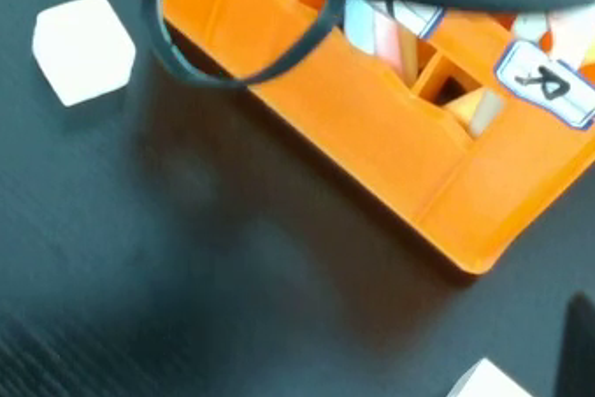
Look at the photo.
<question>Say the depth of the white cube located at (85, 51). (Unit: cm) Tell me briefly.</question>
<answer>The depth is 47.0 cm.</answer>
<question>Could you tell me the width of the white cube located at (85, 51)? (Unit: cm) Tell me briefly.</question>
<answer>4.2 cm or so.</answer>
